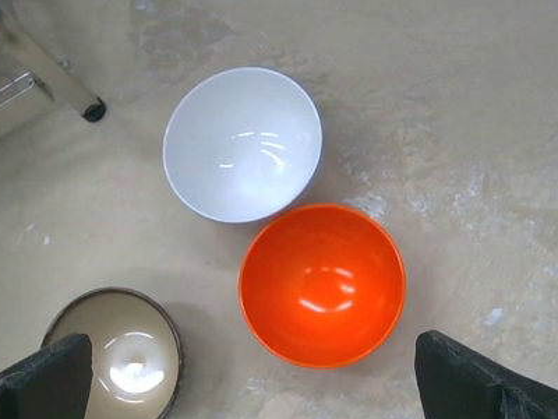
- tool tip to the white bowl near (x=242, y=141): 30.8 centimetres.
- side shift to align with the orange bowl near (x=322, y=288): Right: 5.0 centimetres.
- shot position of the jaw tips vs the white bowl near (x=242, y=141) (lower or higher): Lower.
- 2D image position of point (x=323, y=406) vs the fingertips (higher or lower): Lower.
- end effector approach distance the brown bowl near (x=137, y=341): 16.4 centimetres.
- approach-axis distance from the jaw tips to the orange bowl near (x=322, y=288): 17.2 centimetres.
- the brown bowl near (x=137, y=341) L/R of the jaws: Left.
